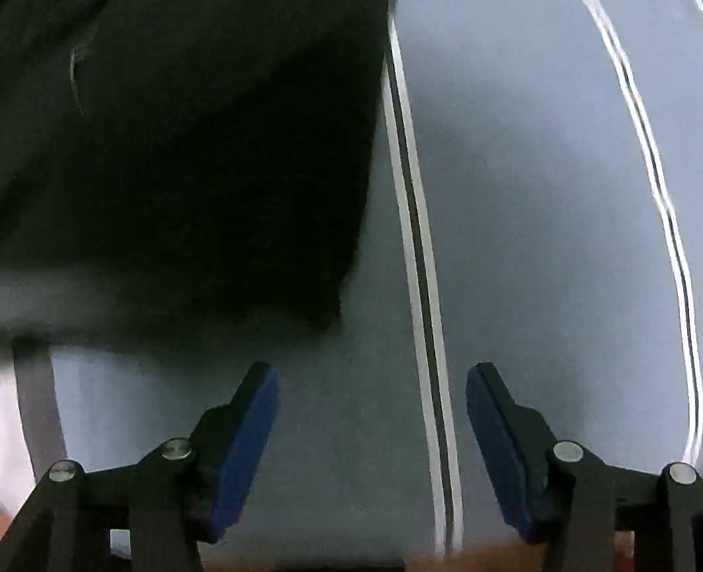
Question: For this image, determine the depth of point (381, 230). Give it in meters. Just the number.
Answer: 0.229

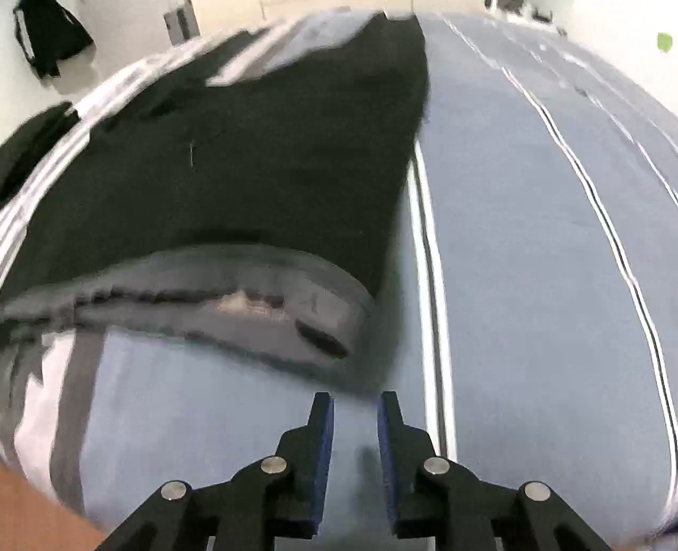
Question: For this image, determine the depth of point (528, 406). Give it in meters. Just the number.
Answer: 0.150

